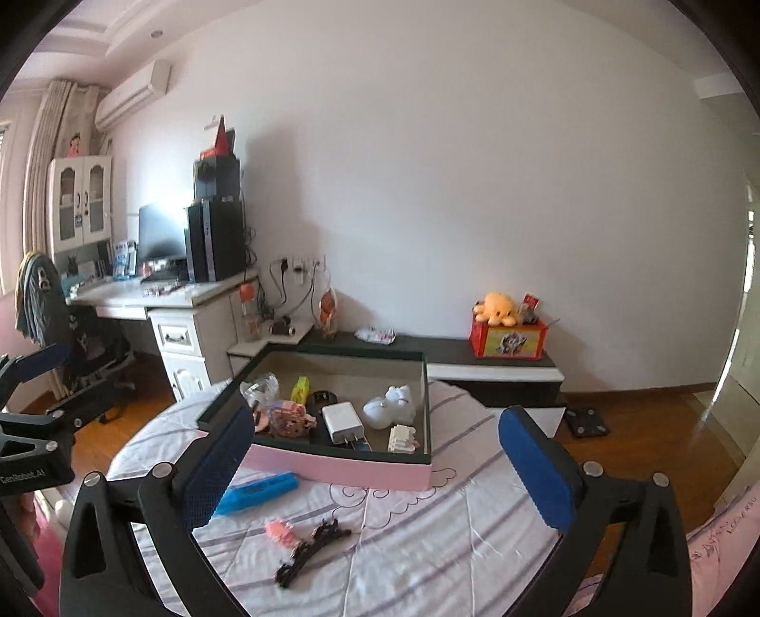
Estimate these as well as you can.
**Suppose you list the objects from nearest to farthest relative to the camera. Is the pink hair clip at pixel [281, 532] listed later than the white charger?**
no

**If things can only be pushed leftward in the camera's view, which of the white charger or the yellow plush should be pushed to widen the gap between them?**
the white charger

**If the camera faces along -z, as in OpenGL, which would have the larger z coordinate, the white charger or the pink hair clip at pixel [281, 532]?**
the pink hair clip

**By the rule that equal-sized things look smaller with distance, which of two equal-sized objects at these positions would seem smallest, the white figurine or the black hair clip at pixel [311, 548]?**
the white figurine

**If the pink block toy tows the yellow plush behind it, which way is the pair heading in the image, right or left?**
left

**If a sonar at the camera pinged, whose echo would come back first, the white figurine or the yellow plush?**
the white figurine

